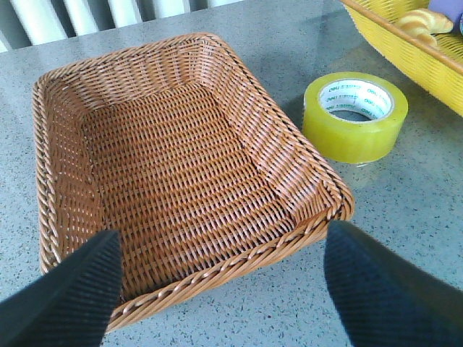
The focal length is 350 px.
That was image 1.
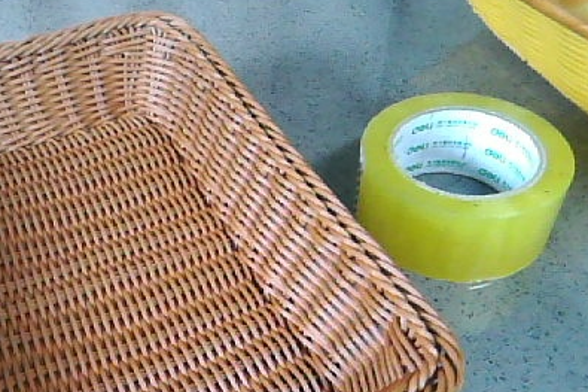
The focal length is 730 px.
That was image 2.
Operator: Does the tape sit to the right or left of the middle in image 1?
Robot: right
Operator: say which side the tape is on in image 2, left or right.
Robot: right
